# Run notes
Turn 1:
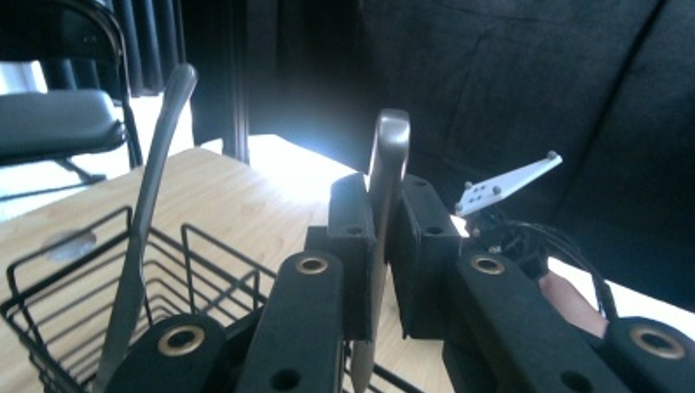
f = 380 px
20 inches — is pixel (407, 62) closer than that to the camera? no
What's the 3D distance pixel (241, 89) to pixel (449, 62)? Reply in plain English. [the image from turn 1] approx 29.8 inches
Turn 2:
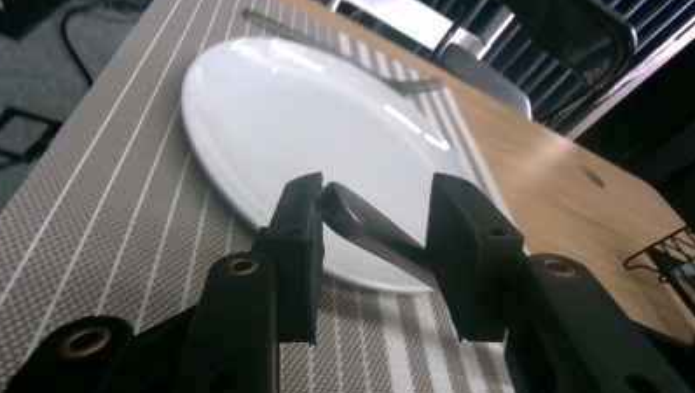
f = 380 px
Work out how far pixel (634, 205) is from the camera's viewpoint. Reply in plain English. Close to 20.9 inches.
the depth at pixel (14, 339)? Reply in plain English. It's 4.2 inches away.
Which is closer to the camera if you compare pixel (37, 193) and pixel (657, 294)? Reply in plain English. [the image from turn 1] The nearer one is pixel (657, 294).
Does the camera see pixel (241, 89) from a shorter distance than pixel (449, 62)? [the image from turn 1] no
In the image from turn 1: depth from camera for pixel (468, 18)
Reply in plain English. Pixel (468, 18) sits about 40.8 inches away.
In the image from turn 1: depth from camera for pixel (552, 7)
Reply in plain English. It's about 36.6 inches away.
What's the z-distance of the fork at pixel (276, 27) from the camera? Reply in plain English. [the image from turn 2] Estimated at 12.7 inches.
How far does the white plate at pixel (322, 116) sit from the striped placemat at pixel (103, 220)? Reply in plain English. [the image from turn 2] I get 6.1 inches.
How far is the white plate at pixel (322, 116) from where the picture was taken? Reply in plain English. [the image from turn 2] Estimated at 10.3 inches.
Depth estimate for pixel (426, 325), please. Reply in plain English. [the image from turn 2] The depth is 7.6 inches.
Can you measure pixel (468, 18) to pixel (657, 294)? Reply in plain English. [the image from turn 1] Close to 36.5 inches.
